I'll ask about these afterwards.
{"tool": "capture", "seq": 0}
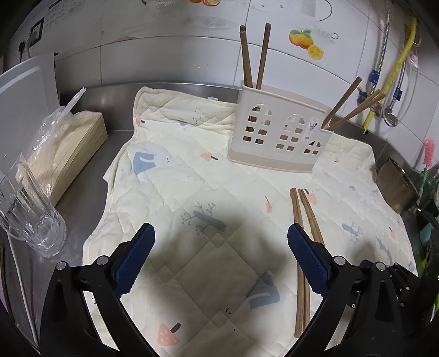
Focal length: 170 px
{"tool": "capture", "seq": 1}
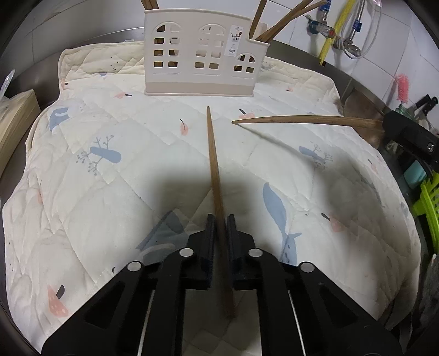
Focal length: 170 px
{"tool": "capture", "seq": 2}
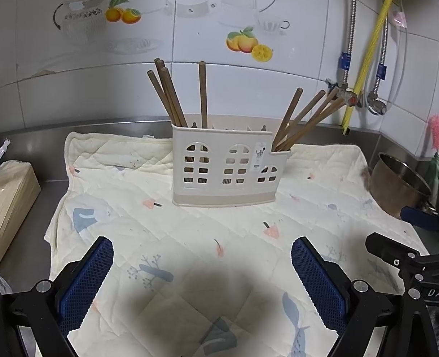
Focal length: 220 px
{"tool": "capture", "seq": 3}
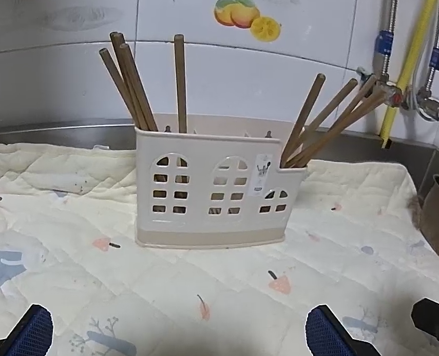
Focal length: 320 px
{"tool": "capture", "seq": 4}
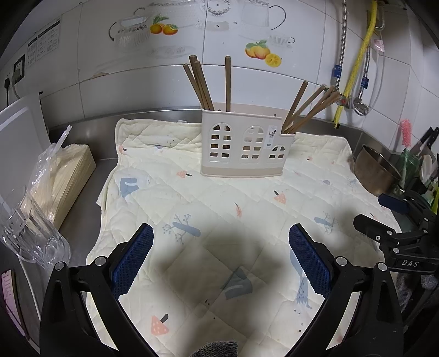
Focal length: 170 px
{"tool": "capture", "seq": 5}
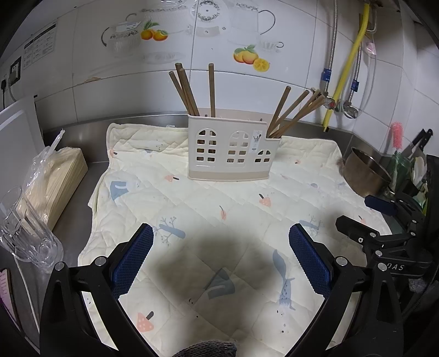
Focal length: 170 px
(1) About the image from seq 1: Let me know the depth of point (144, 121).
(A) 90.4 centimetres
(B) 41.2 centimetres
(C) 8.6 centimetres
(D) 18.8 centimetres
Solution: D
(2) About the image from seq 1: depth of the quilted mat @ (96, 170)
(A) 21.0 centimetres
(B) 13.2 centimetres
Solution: B
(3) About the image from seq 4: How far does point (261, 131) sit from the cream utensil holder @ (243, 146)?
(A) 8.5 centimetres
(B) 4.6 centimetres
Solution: B
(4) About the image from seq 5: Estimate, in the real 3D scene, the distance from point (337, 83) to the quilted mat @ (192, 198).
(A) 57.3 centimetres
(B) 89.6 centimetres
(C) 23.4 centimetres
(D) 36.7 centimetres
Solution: A
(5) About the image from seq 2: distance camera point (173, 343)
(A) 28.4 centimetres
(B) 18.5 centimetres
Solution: B
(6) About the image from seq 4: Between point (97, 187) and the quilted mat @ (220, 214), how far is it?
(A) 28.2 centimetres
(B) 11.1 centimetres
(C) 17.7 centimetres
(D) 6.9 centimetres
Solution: A
